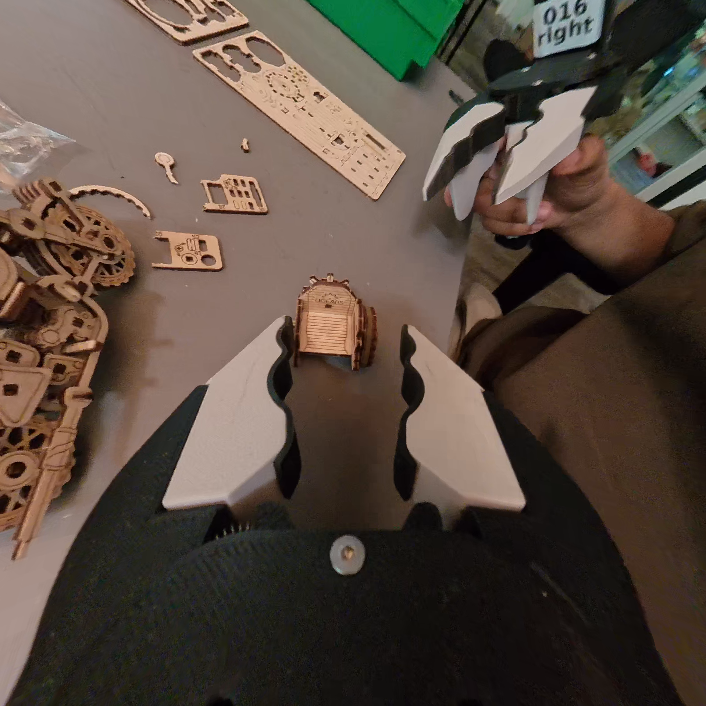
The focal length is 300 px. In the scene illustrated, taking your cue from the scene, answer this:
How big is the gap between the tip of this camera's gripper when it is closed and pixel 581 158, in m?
0.207

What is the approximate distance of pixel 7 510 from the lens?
8.7cm

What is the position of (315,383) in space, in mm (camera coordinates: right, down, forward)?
(-21, 17, 164)

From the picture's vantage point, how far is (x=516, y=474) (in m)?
0.067

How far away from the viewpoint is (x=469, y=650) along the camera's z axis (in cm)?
4.1

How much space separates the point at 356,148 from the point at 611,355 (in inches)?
10.22

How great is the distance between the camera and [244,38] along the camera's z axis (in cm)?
24.7

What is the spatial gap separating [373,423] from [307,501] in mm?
54

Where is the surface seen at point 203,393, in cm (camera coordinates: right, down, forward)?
(-4.5, 1.2, 8.9)

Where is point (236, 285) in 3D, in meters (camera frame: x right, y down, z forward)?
(-0.065, -0.038, 0.165)

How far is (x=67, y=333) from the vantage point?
0.100 metres

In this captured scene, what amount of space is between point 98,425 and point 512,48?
7.860 ft

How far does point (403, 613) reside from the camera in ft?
0.144

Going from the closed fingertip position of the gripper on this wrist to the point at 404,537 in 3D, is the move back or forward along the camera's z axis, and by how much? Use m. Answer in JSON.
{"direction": "back", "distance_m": 0.100}

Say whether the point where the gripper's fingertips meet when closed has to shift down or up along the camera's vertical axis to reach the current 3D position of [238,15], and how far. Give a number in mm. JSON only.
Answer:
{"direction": "up", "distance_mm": 278}

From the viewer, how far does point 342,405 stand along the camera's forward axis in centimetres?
16.6

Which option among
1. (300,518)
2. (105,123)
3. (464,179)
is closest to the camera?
(300,518)

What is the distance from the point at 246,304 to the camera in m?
0.163

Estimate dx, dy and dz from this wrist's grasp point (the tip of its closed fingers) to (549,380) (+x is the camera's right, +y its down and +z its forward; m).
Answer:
(0.142, 0.034, 0.061)

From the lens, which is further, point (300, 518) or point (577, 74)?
point (577, 74)

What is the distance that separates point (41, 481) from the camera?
0.088m

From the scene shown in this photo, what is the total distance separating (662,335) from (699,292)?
3.7 centimetres

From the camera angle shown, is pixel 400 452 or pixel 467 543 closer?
pixel 467 543

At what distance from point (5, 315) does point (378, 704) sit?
130mm

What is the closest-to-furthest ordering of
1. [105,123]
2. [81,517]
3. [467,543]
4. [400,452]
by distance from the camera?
[467,543], [400,452], [81,517], [105,123]

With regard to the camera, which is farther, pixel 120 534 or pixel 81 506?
pixel 81 506

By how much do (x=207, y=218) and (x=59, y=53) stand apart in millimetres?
124
